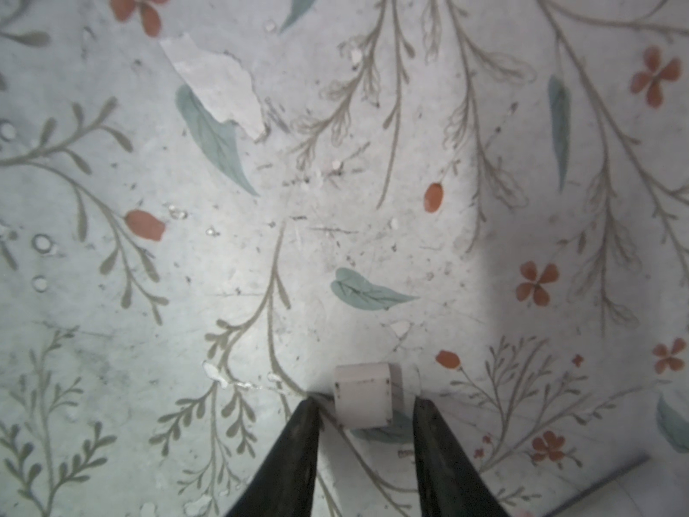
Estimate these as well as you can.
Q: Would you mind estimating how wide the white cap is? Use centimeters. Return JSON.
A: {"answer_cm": 1.8}
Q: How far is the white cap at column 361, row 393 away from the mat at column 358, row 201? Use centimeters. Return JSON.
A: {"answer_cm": 5.6}
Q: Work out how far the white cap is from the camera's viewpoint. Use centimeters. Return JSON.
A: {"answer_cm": 9.1}
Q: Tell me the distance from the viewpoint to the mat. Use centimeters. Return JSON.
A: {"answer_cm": 8.5}
